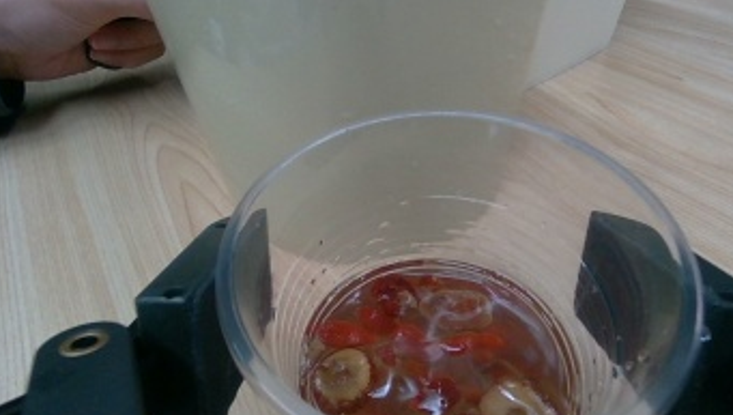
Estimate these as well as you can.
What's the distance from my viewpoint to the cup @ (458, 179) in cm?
I'd say 12.1 cm.
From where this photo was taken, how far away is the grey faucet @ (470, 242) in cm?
The camera can't see the grey faucet from here.
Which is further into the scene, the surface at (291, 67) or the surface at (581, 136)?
The surface at (581, 136) sits farther back.
